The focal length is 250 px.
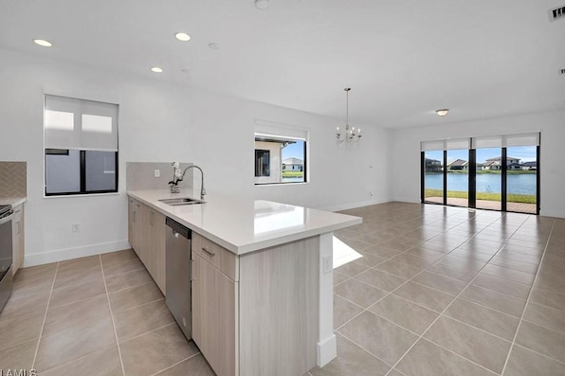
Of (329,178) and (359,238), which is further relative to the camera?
(329,178)

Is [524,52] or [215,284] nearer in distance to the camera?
[215,284]

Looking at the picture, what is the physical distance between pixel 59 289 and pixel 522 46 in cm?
590

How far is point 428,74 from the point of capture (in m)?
3.91

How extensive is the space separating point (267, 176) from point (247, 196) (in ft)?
2.73

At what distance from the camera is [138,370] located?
1.57m

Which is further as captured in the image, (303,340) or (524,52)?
(524,52)

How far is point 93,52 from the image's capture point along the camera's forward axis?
9.84 ft

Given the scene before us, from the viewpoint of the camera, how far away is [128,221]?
3.75m

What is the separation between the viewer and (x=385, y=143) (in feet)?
29.7

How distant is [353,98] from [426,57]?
1.98 metres

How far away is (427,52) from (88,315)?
461 centimetres

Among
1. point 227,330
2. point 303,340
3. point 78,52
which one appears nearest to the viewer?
point 227,330

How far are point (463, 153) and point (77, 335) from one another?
9.63 meters

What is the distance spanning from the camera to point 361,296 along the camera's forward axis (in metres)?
2.54

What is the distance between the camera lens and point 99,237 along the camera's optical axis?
141 inches

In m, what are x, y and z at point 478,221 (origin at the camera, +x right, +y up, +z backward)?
(4.61, -0.78, -6.09)

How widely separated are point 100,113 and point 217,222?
10.6ft

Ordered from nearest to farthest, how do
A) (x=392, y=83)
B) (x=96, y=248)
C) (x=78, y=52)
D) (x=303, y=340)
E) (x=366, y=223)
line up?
1. (x=303, y=340)
2. (x=78, y=52)
3. (x=96, y=248)
4. (x=392, y=83)
5. (x=366, y=223)

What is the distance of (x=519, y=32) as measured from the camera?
108 inches

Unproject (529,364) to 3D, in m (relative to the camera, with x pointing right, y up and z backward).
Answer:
(1.59, -1.14, -1.69)

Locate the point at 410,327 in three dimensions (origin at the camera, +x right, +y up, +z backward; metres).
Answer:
(1.02, -1.11, -2.06)

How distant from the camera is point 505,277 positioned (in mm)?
2998
